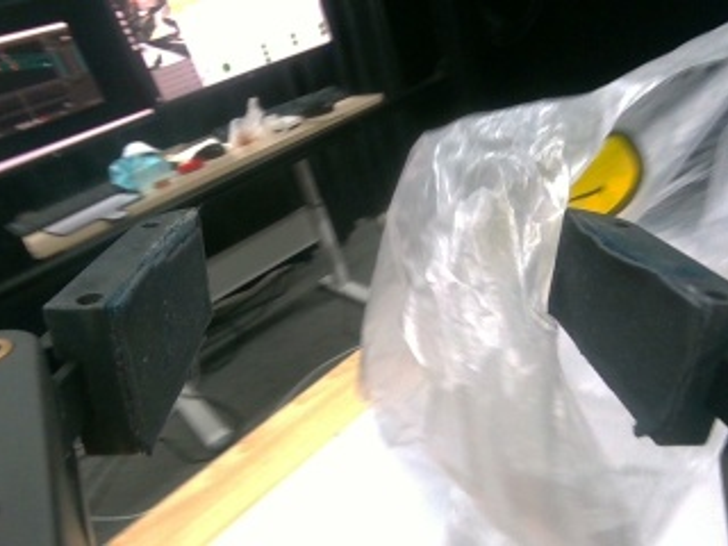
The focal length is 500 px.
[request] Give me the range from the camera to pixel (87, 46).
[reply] 1.31 m.
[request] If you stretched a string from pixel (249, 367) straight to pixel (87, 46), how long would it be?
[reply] Close to 1.09 m.
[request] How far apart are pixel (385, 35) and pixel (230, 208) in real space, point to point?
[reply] 0.76 m or so.
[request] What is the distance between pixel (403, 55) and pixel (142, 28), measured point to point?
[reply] About 0.77 m apart.
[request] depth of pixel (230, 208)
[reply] I'd estimate 1.71 m.
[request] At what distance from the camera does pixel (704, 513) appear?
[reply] 0.30 m or so.
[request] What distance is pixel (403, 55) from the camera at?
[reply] It's about 1.56 m away.
